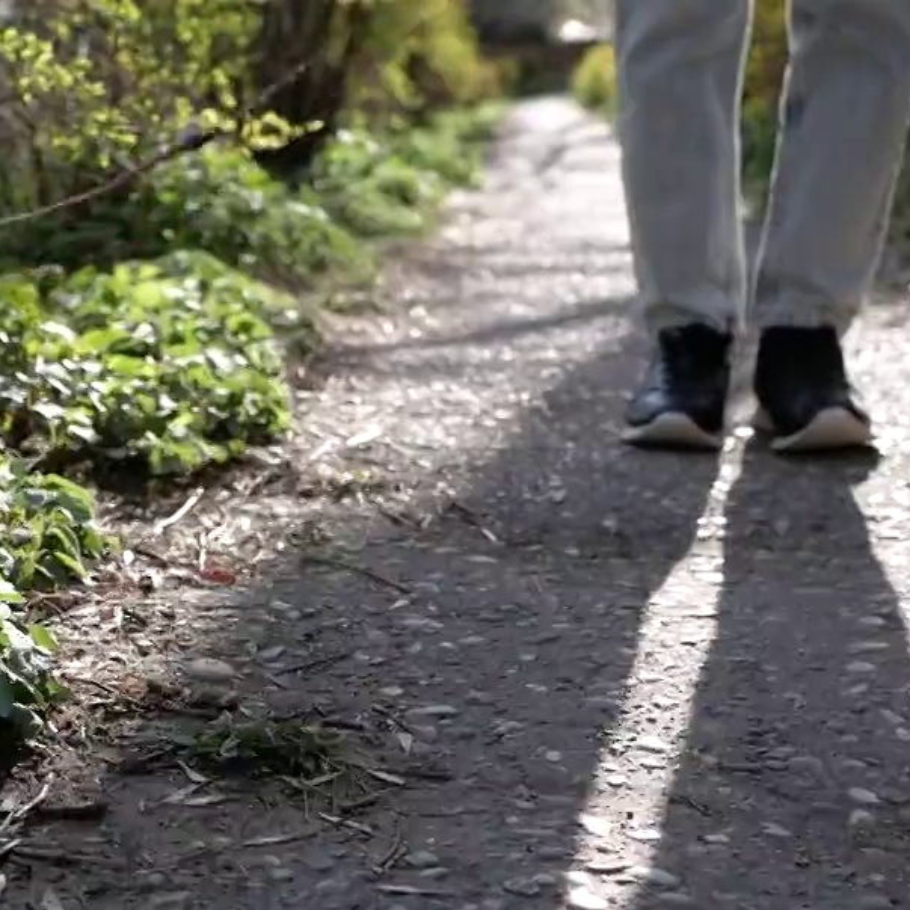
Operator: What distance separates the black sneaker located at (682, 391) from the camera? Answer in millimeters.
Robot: The camera is 2607 millimeters from the black sneaker located at (682, 391).
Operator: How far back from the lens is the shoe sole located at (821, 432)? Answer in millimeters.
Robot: The depth is 2525 millimeters.
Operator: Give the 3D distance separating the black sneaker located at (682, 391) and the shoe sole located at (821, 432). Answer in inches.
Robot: Just about 5.4 inches.
